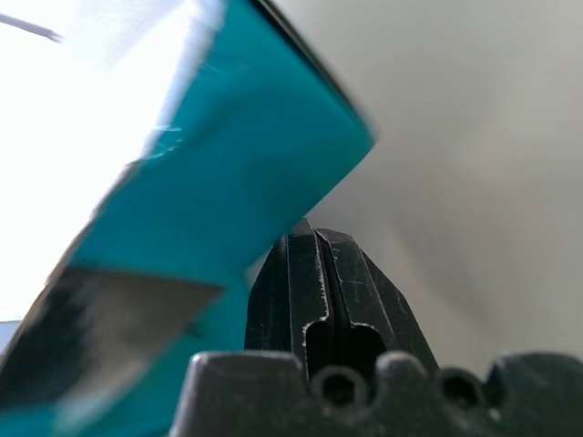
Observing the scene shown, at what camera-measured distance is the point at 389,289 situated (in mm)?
67

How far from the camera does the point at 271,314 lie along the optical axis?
6.2 centimetres

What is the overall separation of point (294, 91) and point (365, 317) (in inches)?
1.64

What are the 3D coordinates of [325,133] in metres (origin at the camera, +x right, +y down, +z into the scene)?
(0.008, -0.017, 0.071)

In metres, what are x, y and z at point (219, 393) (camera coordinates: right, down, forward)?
(-0.008, 0.022, 0.045)

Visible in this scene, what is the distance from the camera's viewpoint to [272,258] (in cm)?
7.5

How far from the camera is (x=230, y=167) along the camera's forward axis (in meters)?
0.069

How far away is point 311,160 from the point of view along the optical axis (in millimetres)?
73

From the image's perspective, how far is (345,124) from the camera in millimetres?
71

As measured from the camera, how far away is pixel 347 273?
0.226ft

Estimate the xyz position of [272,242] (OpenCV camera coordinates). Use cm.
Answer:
(-0.3, 0.6, 7.9)

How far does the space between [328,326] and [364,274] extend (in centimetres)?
1.4

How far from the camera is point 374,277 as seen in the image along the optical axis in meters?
0.070

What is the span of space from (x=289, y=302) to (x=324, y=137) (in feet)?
0.107

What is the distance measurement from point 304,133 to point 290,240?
2.3cm

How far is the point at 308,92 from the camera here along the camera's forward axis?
0.217 feet
